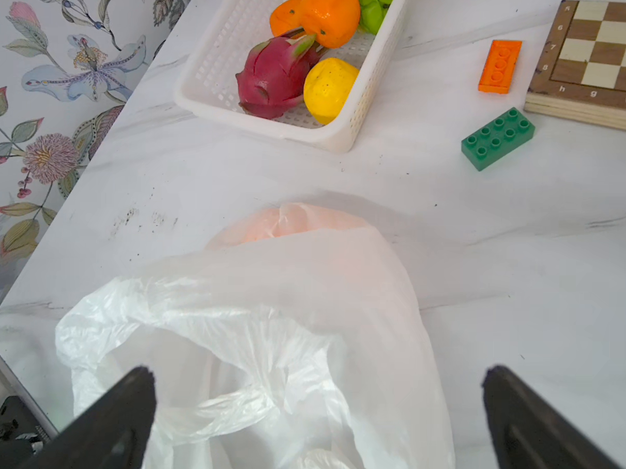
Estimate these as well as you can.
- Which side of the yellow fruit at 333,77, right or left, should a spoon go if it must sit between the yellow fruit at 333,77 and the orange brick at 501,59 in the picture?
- right
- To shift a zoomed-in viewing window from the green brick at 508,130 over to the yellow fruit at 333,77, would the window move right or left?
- left
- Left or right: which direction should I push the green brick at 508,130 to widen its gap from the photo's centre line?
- right
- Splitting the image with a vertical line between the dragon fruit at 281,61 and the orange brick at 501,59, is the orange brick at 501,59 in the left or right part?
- right
